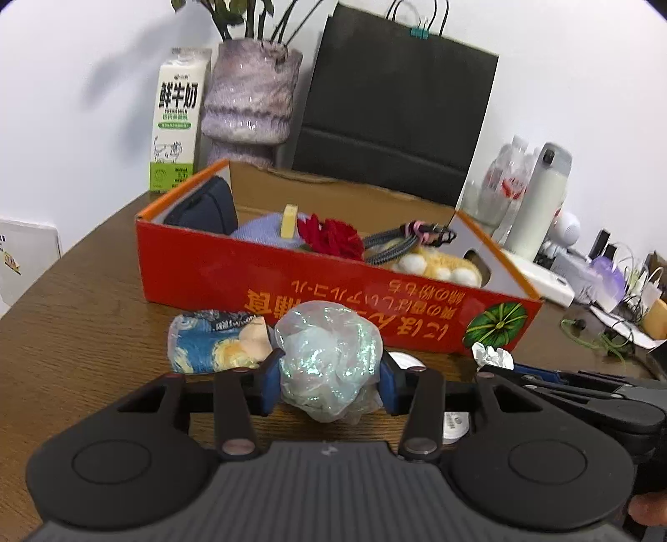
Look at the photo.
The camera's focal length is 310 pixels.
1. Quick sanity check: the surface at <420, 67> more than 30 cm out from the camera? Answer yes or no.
Yes.
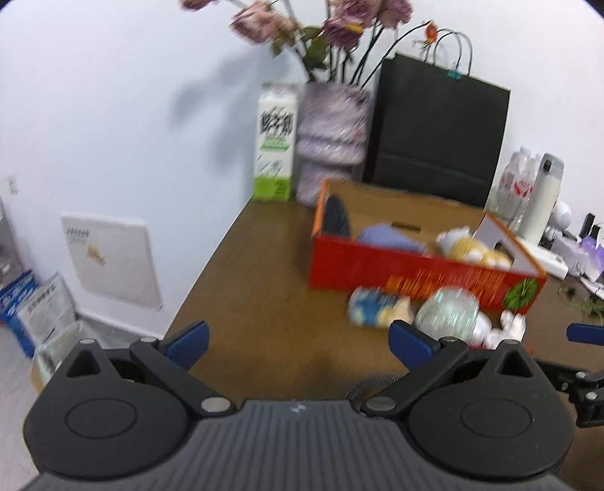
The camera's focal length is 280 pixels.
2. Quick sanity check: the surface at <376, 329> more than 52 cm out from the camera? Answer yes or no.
No.
